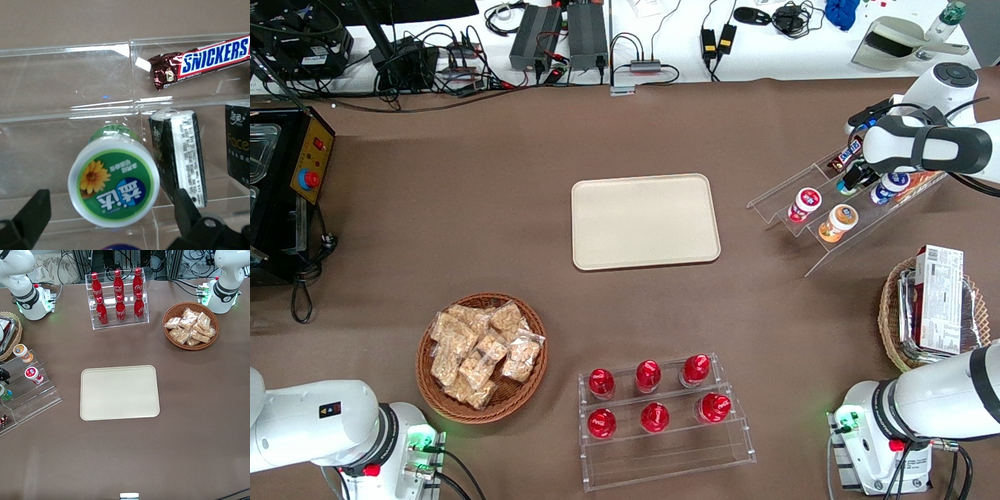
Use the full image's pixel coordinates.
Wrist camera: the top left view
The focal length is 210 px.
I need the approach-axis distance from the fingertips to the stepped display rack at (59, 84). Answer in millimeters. approximately 137 mm
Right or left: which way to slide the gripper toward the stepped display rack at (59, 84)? left
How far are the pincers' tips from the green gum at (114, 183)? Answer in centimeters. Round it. approximately 3 cm
